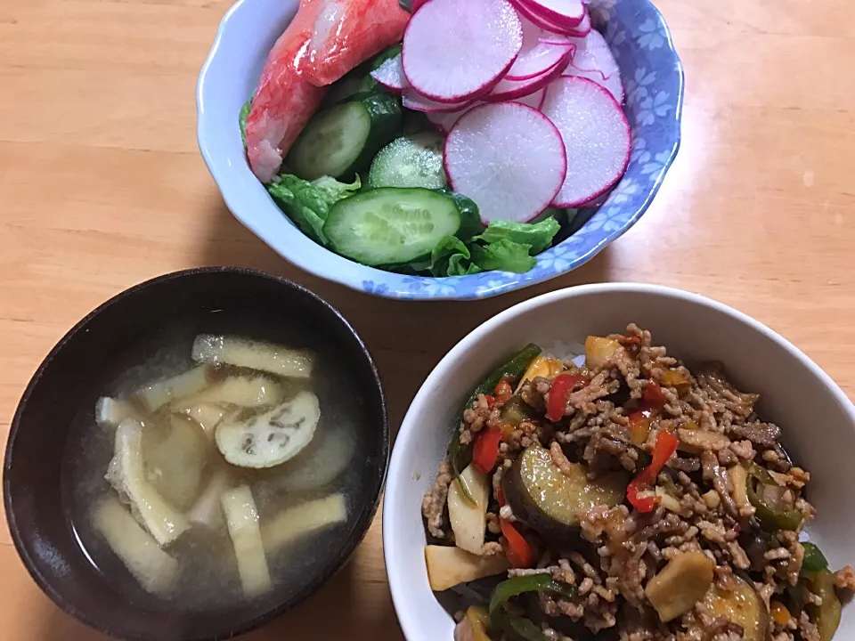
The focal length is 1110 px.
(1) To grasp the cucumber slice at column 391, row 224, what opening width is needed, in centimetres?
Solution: 2.3 cm
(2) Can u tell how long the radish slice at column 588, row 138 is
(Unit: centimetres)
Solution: 3.8 cm
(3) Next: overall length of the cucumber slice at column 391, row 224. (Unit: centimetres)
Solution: 4.0 cm
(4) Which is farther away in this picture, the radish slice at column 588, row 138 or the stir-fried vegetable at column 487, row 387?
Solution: the radish slice
